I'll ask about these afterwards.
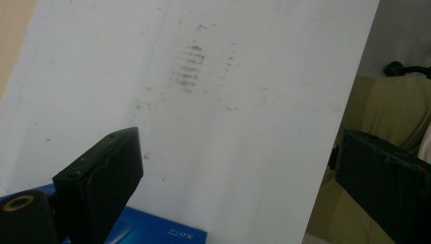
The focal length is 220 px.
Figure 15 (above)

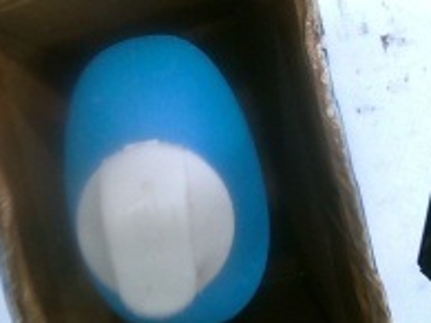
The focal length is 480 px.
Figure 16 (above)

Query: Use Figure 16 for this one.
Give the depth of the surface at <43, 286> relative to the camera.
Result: roughly 5.6 inches
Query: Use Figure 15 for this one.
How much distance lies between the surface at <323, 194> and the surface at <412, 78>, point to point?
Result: roughly 10.8 inches
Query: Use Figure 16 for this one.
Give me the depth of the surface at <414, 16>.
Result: roughly 11.3 inches
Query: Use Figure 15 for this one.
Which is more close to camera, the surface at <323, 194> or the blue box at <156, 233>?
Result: the blue box at <156, 233>
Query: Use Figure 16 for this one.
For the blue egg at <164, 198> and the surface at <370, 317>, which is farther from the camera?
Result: the surface at <370, 317>
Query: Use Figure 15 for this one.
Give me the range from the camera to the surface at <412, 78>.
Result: roughly 16.0 inches
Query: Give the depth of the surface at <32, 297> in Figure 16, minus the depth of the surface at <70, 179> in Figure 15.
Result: 3.0 inches
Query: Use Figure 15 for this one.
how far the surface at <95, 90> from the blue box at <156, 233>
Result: roughly 9.0 inches
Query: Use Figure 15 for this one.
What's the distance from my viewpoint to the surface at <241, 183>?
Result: roughly 12.8 inches
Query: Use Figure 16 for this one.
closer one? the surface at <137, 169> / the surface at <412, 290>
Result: the surface at <137, 169>
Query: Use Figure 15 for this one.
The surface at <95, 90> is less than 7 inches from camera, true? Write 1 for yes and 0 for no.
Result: 0
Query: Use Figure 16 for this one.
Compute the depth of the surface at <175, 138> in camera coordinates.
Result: roughly 4.2 inches
